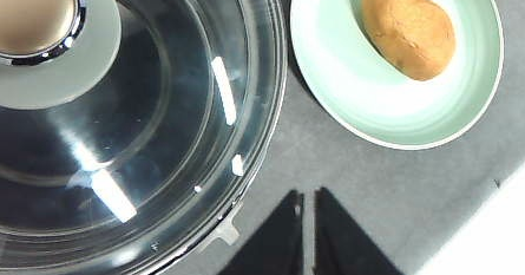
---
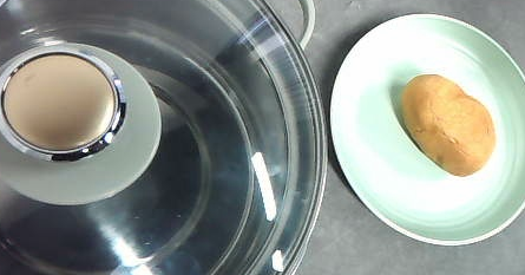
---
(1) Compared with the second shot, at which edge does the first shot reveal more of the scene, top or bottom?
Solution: Bottom
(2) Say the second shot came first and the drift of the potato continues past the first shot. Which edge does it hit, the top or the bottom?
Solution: The top
